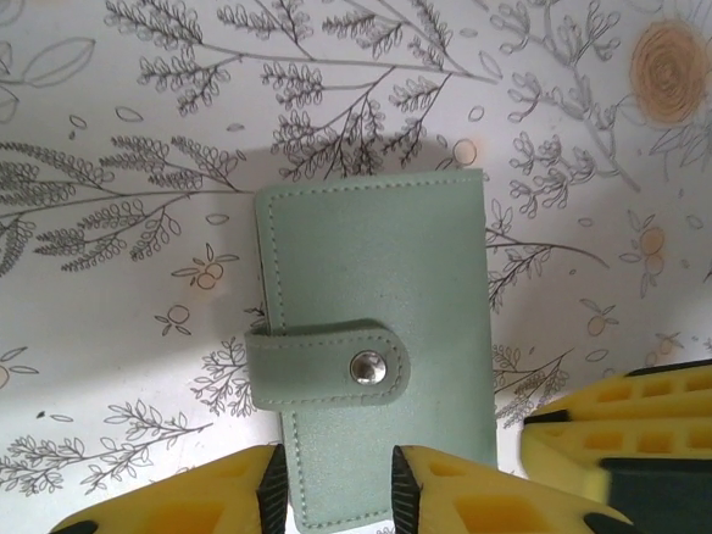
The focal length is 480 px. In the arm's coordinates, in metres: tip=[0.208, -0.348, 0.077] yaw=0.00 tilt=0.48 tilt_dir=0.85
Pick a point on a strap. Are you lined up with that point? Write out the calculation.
Strap: at (300, 371)
Where the gripper would land: (290, 403)
Gap right in the image ≈ 0.003 m
Gap up in the image ≈ 0.009 m
Image right, in the arm's axes = (cos(yaw), sin(yaw)) = (cos(0.00), sin(0.00)) = (1.000, 0.000)
Image up, in the arm's axes = (-sin(yaw), cos(yaw)) = (0.000, 1.000)
Move = gap right × image right + gap up × image up = 0.003 × (1.000, 0.000) + 0.009 × (0.000, 1.000) = (0.003, 0.009) m
Goal = tip + move = (0.208, -0.348) + (0.003, 0.009) = (0.211, -0.339) m
Distance to move = √(0.003² + 0.009²) = 0.009 m
Lined up (within 0.02 m)? 0.009 < 0.02, so yes
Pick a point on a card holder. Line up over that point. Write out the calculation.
Card holder: at (371, 352)
Where the gripper would land: (290, 403)
Gap right in the image ≈ 0.022 m
Gap up in the image ≈ 0.014 m
Image right, in the arm's axes = (cos(yaw), sin(yaw)) = (cos(0.00), sin(0.00)) = (1.000, 0.000)
Image up, in the arm's axes = (-sin(yaw), cos(yaw)) = (0.000, 1.000)
Move = gap right × image right + gap up × image up = 0.022 × (1.000, 0.000) + 0.014 × (0.000, 1.000) = (0.022, 0.014) m
Goal = tip + move = (0.208, -0.348) + (0.022, 0.014) = (0.230, -0.334) m
Distance to move = √(0.022² + 0.014²) = 0.026 m
Lined up before the move (within 0.02 m)? 0.026 ≥ 0.02, so no
